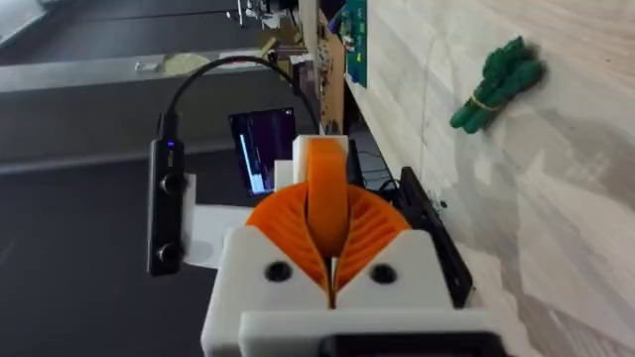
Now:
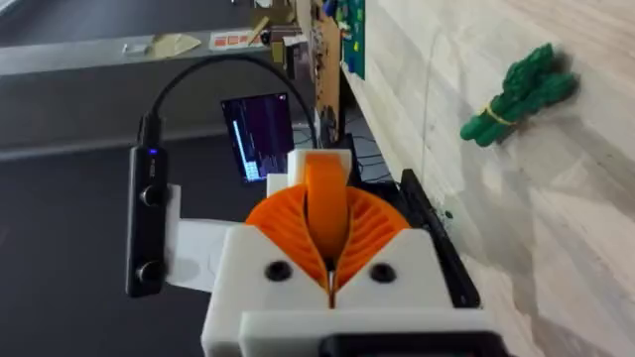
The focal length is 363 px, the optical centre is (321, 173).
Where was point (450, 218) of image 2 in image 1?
[445, 207]
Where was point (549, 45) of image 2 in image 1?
[520, 37]
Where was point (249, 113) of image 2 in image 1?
[256, 128]
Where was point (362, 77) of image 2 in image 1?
[364, 86]
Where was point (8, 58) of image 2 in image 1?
[25, 76]
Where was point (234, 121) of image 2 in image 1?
[241, 135]
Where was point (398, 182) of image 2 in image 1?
[397, 180]
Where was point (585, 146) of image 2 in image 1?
[554, 123]
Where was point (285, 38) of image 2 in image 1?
[291, 57]
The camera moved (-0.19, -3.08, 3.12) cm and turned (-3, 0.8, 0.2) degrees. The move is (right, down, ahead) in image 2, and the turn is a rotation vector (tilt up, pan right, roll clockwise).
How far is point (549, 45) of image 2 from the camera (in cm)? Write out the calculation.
Same point in image 1: (520, 37)
Lens distortion: small
With the camera's turn undone = (520, 37) rotated by (3, -0.8, -0.2) degrees = (517, 15)
Shift in x = 517 - 549 = -32 px
Pixels from centre = 517 - 321 = 196 px
Depth = (focal length * move right - pixels from centre * move ahead) / shift = (363 * (-0.19) - 196 * 3.12) / (-32) = (-68.97 - 611.52) / (-32) = -680.49 / (-32) = 21.3 cm
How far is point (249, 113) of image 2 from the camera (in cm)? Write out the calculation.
Same point in image 1: (256, 128)
Lens distortion: small
With the camera's turn undone = (256, 128) rotated by (3, -0.8, -0.2) degrees = (250, 109)
Shift in y = 109 - 113 = -4 px, too small to triangulate
Estimated depth ~ 208.7 cm
